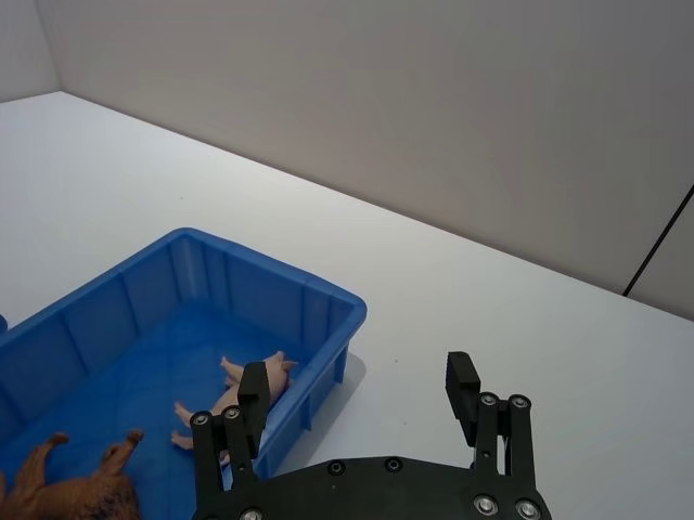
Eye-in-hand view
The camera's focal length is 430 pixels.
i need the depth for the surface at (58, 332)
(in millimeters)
It's 277 mm away.
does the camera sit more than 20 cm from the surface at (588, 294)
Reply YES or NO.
YES.
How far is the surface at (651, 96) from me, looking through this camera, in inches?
14.6 in or so.
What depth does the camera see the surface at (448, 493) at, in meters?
It's 0.104 m away.
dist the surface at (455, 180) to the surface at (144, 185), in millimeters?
Best guess: 396 mm.
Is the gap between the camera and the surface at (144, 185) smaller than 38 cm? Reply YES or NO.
NO.
